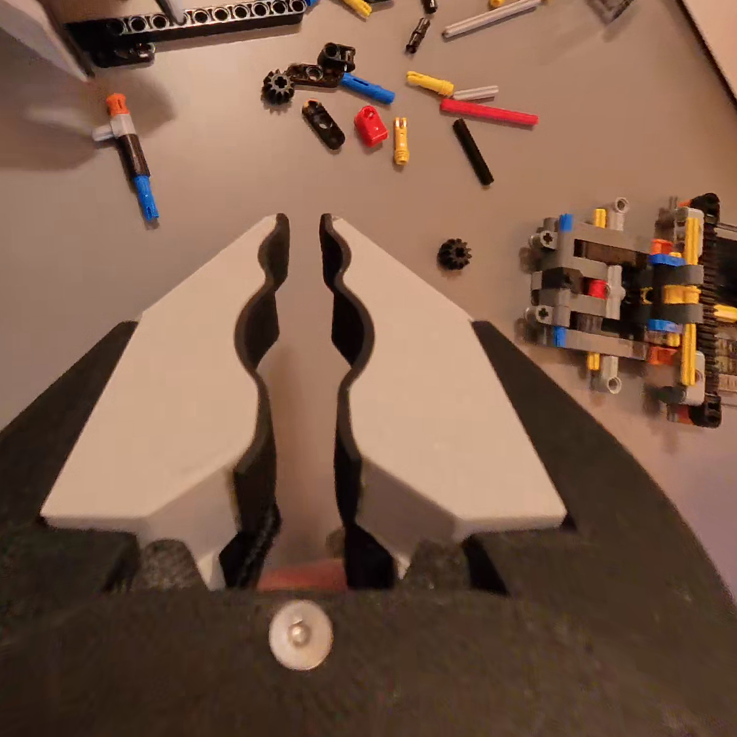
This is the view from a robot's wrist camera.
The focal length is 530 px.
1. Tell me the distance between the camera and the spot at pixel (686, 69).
About 268 mm
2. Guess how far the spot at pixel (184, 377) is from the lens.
About 81 mm
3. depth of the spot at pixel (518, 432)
About 80 mm
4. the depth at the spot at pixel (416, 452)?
About 76 mm
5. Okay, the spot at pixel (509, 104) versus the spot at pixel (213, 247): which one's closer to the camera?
The spot at pixel (213, 247)
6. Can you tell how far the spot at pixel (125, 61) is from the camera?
About 173 mm
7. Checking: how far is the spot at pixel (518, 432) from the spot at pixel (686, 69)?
About 287 mm
